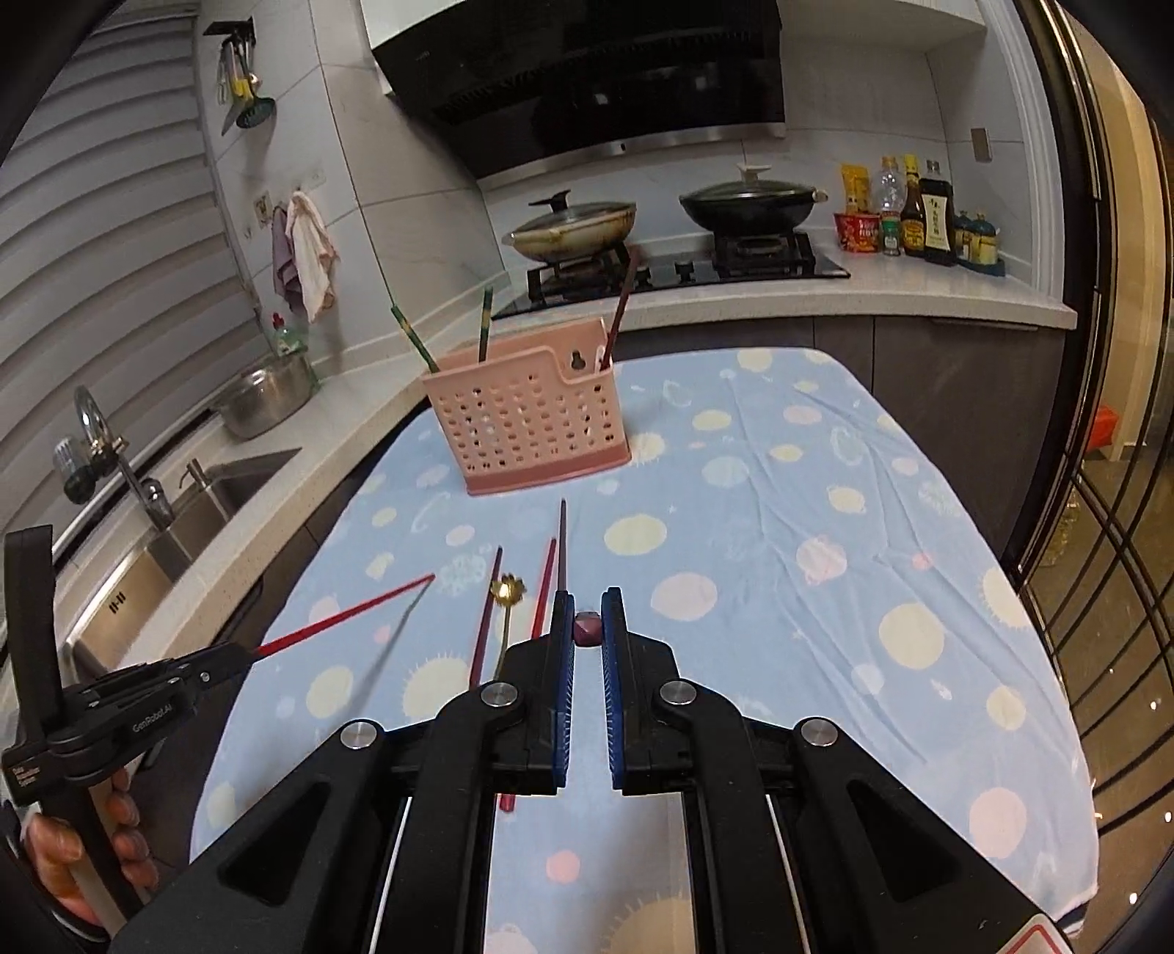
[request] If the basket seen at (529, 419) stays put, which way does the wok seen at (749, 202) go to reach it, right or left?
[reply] left
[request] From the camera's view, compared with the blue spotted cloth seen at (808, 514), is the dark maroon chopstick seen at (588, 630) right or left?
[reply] left
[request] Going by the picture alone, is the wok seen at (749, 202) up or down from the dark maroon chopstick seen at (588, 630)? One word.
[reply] up
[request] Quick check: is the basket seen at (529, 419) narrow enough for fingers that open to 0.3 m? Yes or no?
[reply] yes
